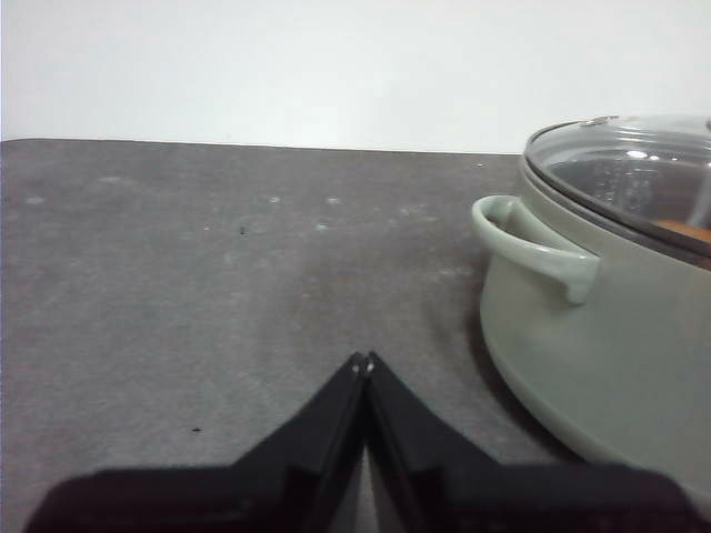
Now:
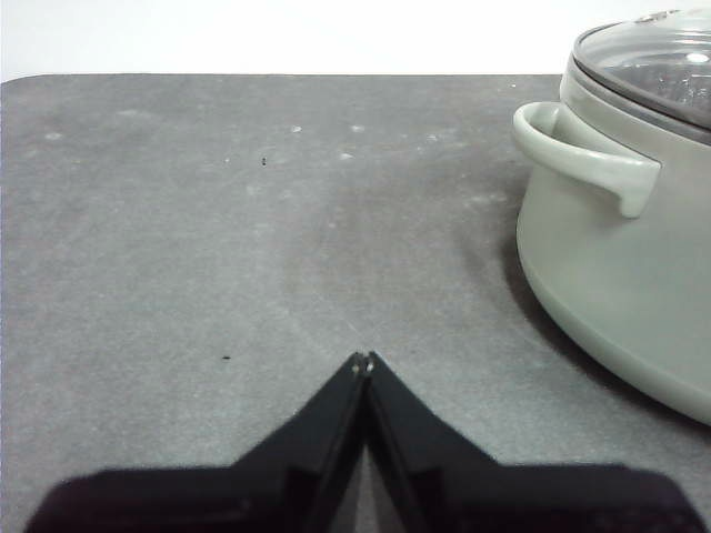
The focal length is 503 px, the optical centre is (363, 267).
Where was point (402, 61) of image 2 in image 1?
[377, 138]
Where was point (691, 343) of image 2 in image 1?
[636, 422]
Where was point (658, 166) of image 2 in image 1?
[598, 260]
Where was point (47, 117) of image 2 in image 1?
[29, 180]
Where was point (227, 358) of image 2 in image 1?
[197, 430]
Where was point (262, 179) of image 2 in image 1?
[240, 248]
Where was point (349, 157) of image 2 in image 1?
[324, 228]
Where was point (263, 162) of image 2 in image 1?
[241, 231]
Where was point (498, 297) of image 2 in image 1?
[463, 369]
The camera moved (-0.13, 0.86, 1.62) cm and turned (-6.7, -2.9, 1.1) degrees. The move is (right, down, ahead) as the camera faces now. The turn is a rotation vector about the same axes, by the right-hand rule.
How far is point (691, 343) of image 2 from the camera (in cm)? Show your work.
Same point in image 1: (636, 422)
Lens distortion: small
Without the rotation = (636, 422) rotated by (6.7, 2.9, -1.1) degrees = (664, 358)
Parallax in x = 664 - 691 = -27 px
Pixels from centre = 664 - 363 = 301 px
Depth = (focal length * move right - pixels from centre * move ahead) / parallax = (503 * (-0.13) - 301 * 1.62) / (-27) = (-65.39 - 487.62) / (-27) = -553.01 / (-27) = 20.5 cm
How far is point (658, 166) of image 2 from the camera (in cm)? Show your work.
Same point in image 1: (598, 260)
Lens distortion: small
Without the rotation = (598, 260) rotated by (6.7, 2.9, -1.1) degrees = (631, 195)
Parallax in y = 195 - 166 = 29 px
Pixels from centre = 195 - 267 = -72 px
Depth = (focal length * move down - pixels from centre * move ahead) / parallax = (503 * 0.86 - (-72) * 1.62) / 29 = (432.58 - (-116.64)) / 29 = 549.22 / 29 = 18.9 cm
